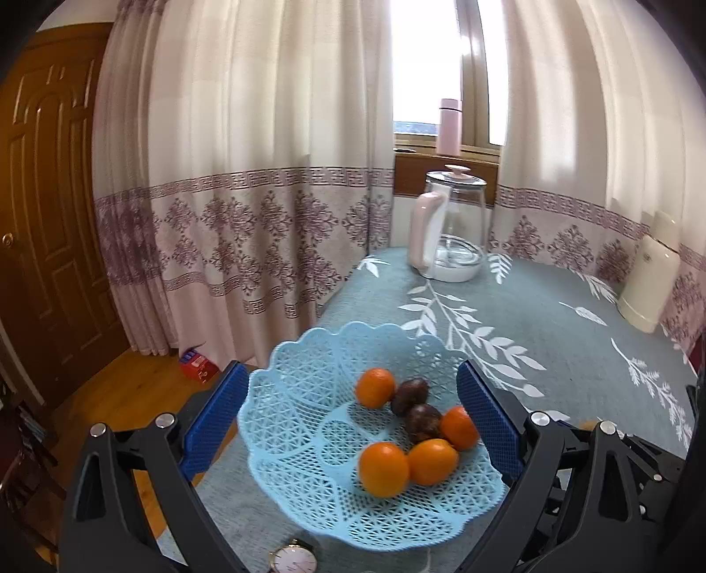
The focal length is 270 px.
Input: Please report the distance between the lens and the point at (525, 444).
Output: about 59 millimeters
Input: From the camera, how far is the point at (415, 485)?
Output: about 173 millimeters
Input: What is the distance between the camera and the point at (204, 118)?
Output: about 681 millimeters
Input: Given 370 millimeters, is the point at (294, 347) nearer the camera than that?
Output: yep
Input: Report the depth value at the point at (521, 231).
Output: about 581 millimeters
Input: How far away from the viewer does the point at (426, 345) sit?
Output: about 270 millimeters
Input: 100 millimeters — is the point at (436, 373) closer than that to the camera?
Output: nope
